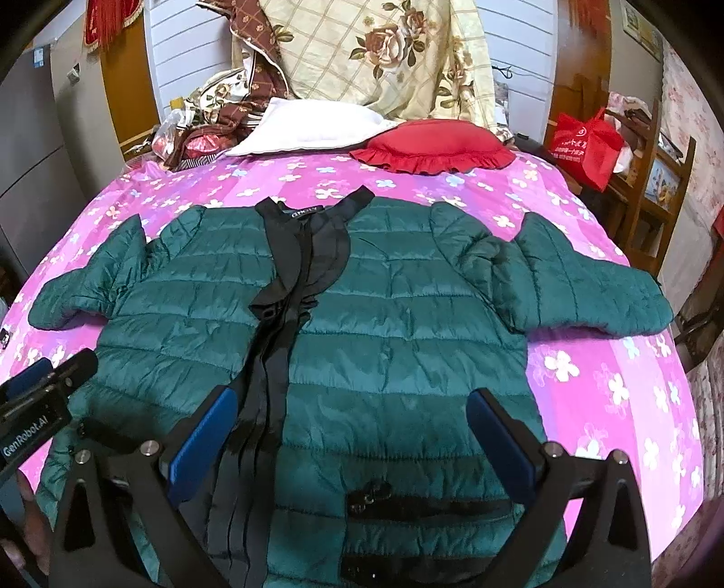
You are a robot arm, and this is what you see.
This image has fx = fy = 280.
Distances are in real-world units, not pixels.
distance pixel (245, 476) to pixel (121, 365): 173 mm
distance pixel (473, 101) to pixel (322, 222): 723 mm
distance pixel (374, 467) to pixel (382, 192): 425 mm
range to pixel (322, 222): 331 mm
